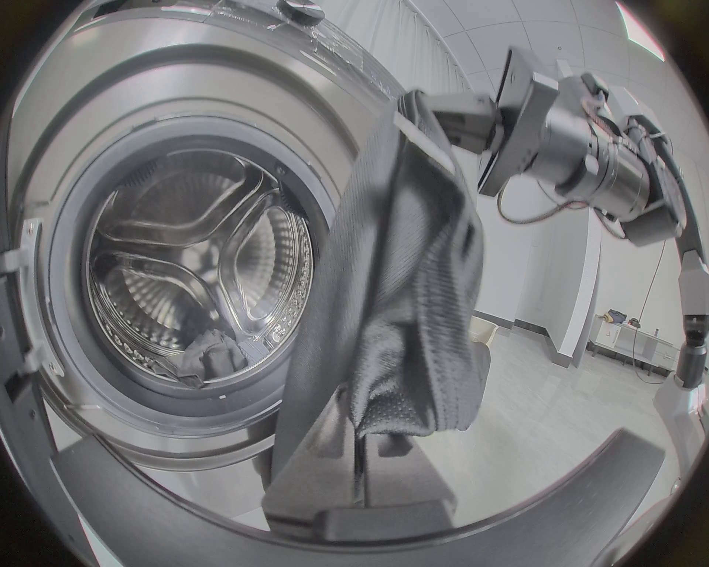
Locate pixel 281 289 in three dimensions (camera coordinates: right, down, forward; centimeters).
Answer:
(-20.4, 2.0, 52.0)

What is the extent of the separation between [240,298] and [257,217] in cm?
20.0

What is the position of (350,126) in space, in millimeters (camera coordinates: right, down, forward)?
(-4, -189, 191)

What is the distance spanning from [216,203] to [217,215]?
2.7 centimetres

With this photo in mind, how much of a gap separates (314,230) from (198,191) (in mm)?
311

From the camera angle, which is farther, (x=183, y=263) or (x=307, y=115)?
(x=183, y=263)

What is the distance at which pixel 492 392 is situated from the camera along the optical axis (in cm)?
70.0

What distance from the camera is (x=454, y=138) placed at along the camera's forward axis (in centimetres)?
9.9

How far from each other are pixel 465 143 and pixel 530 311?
8.651ft

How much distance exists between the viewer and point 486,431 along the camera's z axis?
1.538 feet

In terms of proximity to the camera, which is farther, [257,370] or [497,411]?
[497,411]

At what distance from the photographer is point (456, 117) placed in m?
0.084

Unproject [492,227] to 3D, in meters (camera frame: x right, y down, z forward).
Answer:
(1.600, -0.640, 1.868)

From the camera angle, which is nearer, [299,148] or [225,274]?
[299,148]

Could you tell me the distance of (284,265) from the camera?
514 millimetres

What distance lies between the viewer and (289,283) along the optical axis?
0.524 metres

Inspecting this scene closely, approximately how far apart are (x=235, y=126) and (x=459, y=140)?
0.176 meters

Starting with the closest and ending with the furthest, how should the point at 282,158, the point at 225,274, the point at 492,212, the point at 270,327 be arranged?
the point at 282,158, the point at 225,274, the point at 270,327, the point at 492,212

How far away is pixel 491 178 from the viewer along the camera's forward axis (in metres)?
0.108

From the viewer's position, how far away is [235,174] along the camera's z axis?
362 millimetres

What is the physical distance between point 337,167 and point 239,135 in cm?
11.5

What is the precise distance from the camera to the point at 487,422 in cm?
51.0

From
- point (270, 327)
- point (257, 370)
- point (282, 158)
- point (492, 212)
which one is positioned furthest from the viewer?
point (492, 212)
